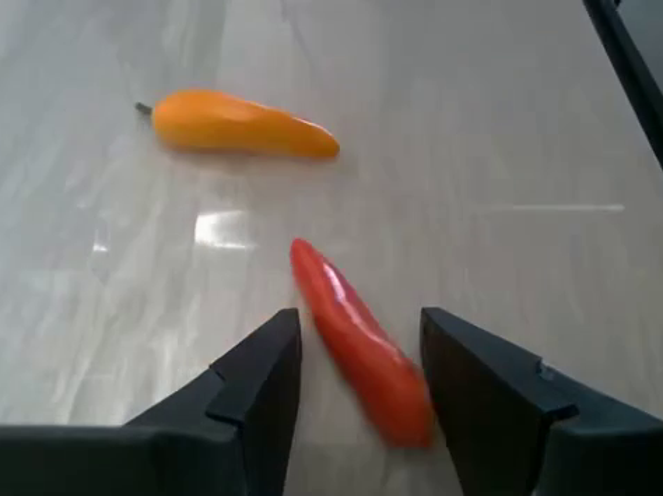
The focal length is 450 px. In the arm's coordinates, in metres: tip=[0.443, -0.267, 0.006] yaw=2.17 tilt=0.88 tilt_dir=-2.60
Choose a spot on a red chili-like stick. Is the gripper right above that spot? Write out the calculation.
Red chili-like stick: pixel (385, 377)
Spot straight below the gripper: (357, 334)
Offset right in the image ≈ 0.004 m
Offset up in the image ≈ -0.012 m
Image right, in the arm's axes = (cos(yaw), sin(yaw)) = (cos(2.17), sin(2.17)) = (-0.564, 0.826)
Image up, in the arm's axes = (-sin(yaw), cos(yaw)) = (-0.826, -0.564)
Move = offset right × image right + offset up × image up = 0.004 × (-0.564, 0.826) + (-0.012) × (-0.826, -0.564) = (0.008, 0.010) m
Target = tip + move = (0.443, -0.267) + (0.008, 0.010) = (0.451, -0.257) m
Distance to move = √(0.008² + 0.010²) = 0.013 m
Lined up (within 0.02 m)? 0.013 < 0.02, so yes
